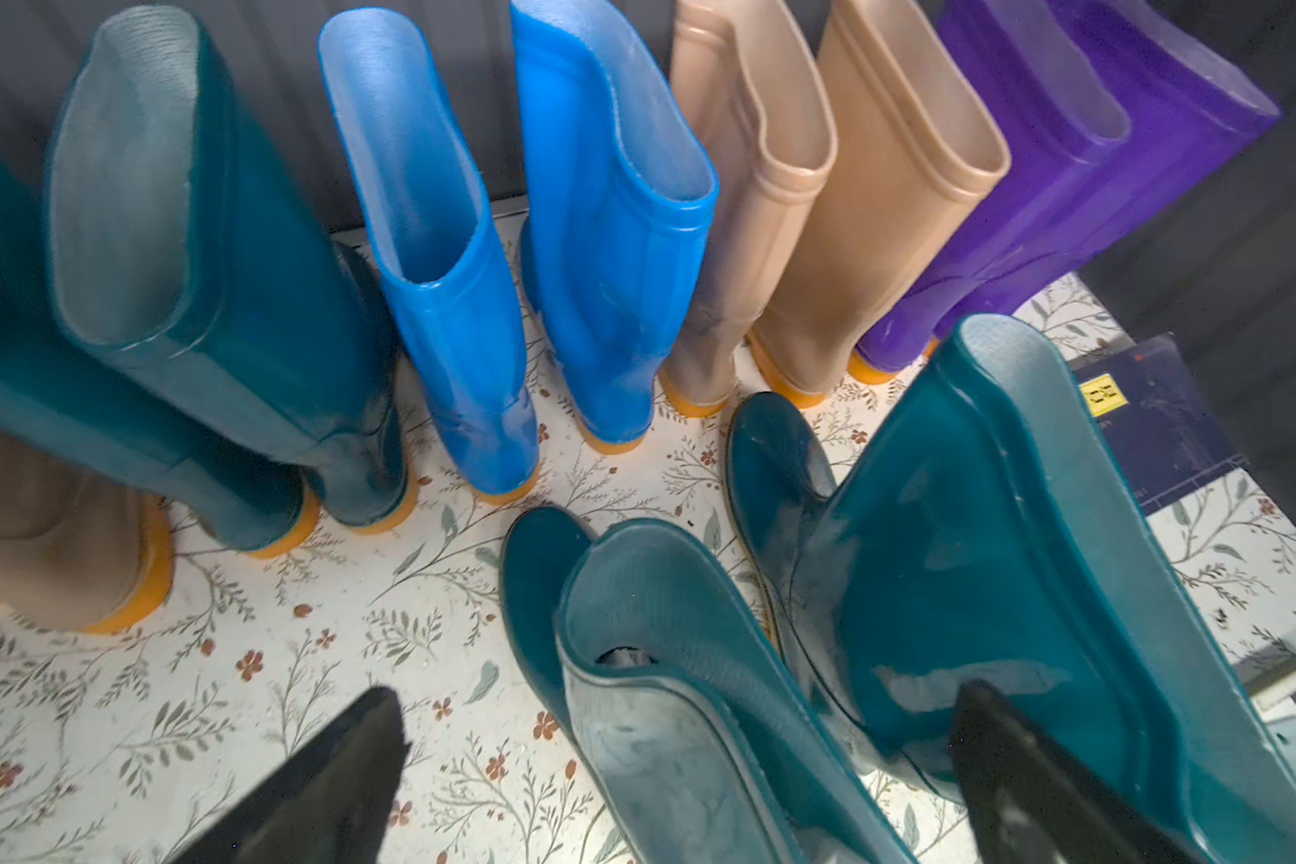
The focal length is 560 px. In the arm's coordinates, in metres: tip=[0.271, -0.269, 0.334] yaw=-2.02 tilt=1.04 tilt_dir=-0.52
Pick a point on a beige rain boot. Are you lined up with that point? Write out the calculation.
Beige rain boot: at (748, 87)
Going straight down, the gripper lands at: (614, 756)
Gap right in the picture ≈ 0.043 m
Gap up in the picture ≈ 0.253 m
Picture right, in the arm's axes = (cos(yaw), sin(yaw)) = (cos(-2.02), sin(-2.02)) = (-0.434, -0.901)
Picture up, in the arm's axes = (-sin(yaw), cos(yaw)) = (0.901, -0.434)
Move = gap right × picture right + gap up × picture up = 0.043 × (-0.434, -0.901) + 0.253 × (0.901, -0.434) = (0.209, -0.149) m
Goal = tip + move = (0.271, -0.269) + (0.209, -0.149) = (0.480, -0.418) m
Distance to move = √(0.209² + (-0.149)²) = 0.257 m
Lined up (within 0.02 m)? 0.257 ≥ 0.02, so no
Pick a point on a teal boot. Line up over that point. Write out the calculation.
Teal boot: at (213, 296)
Going straight down, the gripper lands at: (614, 756)
Gap right in the picture ≈ -0.153 m
Gap up in the picture ≈ 0.121 m
Picture right, in the arm's axes = (cos(yaw), sin(yaw)) = (cos(-2.02), sin(-2.02)) = (-0.434, -0.901)
Picture up, in the arm's axes = (-sin(yaw), cos(yaw)) = (0.901, -0.434)
Move = gap right × picture right + gap up × picture up = -0.153 × (-0.434, -0.901) + 0.121 × (0.901, -0.434) = (0.175, 0.085) m
Goal = tip + move = (0.271, -0.269) + (0.175, 0.085) = (0.446, -0.184) m
Distance to move = √(0.175² + 0.085²) = 0.195 m
Already lined up (within 0.02 m)? 0.195 ≥ 0.02, so no
